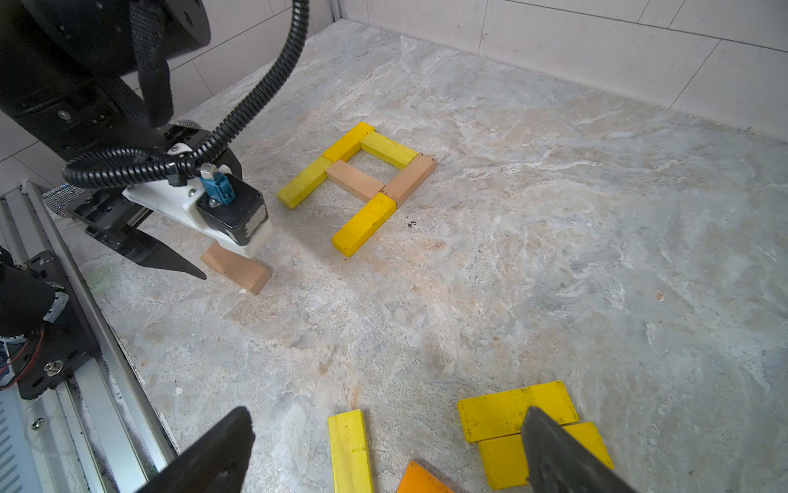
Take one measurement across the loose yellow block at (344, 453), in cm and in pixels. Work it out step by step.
Real span ~ 3.2 cm
Endpoints: (330, 455), (368, 450)
Span in the image = sqrt((368 - 330)**2 + (455 - 450)**2) = 38 px
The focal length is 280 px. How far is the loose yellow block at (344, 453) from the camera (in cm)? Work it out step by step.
Distance = focal length * real span / span in the image = 280 * 3.2 / 38 = 23.6 cm
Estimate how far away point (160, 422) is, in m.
0.273
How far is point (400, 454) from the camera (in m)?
0.233
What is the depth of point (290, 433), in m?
0.249
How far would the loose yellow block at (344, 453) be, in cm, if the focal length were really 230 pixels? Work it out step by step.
Distance = focal length * real span / span in the image = 230 * 3.2 / 38 = 19.4 cm
